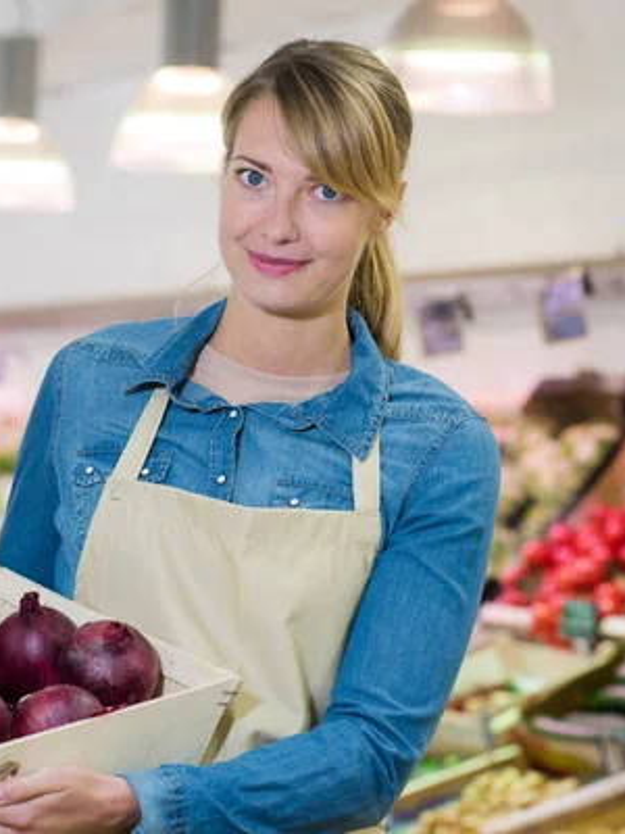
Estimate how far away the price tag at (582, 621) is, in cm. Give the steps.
Edges: (588, 600), (588, 643)
True size ~ 10.9 cm
Size in the image = 643 - 600 = 43 px
Focal length ~ 1570 px
Depth = focal length * true size / size in the image = 1570 * 10.9 / 43 = 398.0 cm
